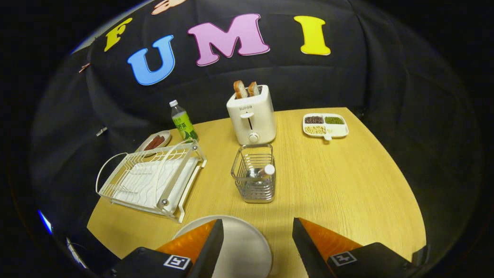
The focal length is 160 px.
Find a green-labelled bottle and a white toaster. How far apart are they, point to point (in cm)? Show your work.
Green-labelled bottle: at (181, 119), depth ≈ 49.9 cm
White toaster: at (251, 110), depth ≈ 39.6 cm
Gap across the image ≈ 26.0 cm
Depth gap = 49.9 - 39.6 = 10.3 cm
Distance = √(gap across the image² + depth gap²) = √(26.0² + 10.3²) = 28.0 cm
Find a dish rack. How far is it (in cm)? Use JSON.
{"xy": [149, 181], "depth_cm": 44.0}
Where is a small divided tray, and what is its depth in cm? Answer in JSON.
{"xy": [324, 125], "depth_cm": 45.8}
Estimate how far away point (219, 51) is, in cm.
52.7
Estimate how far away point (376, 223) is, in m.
0.212
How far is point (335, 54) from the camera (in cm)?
52.5
